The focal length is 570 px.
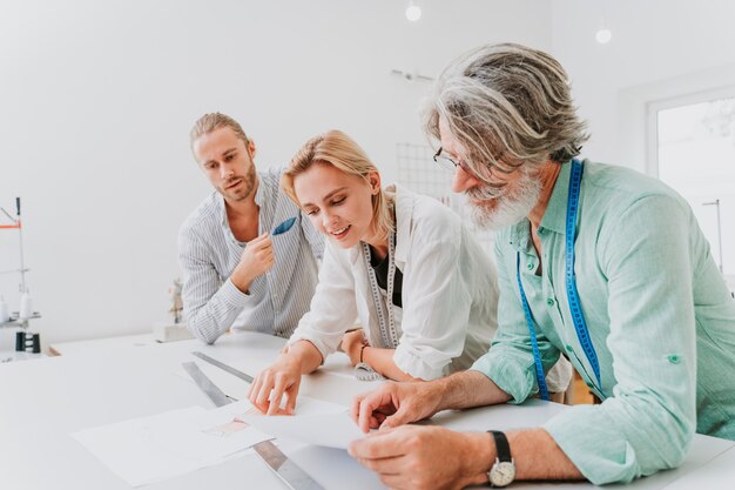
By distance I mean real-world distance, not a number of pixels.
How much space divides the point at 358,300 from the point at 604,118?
133 inches

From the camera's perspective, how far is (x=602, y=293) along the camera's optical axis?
91cm

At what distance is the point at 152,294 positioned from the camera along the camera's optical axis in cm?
283

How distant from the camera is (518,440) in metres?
0.76

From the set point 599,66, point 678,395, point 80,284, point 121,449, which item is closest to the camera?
point 678,395

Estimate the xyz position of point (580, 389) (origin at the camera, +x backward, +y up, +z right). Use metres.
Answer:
(-3.51, -0.89, 1.31)

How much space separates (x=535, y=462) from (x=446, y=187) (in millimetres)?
3397

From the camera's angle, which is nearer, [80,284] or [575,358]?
[575,358]

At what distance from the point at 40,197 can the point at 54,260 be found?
0.28 metres

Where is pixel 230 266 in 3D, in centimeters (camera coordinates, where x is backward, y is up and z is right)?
(-205, -8, -49)

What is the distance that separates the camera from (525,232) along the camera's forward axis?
109 cm

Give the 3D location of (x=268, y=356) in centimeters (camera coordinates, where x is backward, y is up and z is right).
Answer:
(-165, -32, -29)

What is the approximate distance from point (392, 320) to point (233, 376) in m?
0.42

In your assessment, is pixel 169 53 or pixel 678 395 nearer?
pixel 678 395

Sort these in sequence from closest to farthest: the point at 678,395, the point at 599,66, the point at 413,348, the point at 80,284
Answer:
the point at 678,395 → the point at 413,348 → the point at 80,284 → the point at 599,66

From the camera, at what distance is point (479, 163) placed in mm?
951

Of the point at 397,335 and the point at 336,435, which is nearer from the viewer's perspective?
the point at 336,435

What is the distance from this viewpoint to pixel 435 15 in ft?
13.3

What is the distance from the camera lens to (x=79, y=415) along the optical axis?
117cm

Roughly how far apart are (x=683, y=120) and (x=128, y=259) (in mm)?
3675

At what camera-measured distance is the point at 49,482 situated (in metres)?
0.85

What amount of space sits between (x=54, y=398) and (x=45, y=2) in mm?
2047

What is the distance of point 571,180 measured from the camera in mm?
976
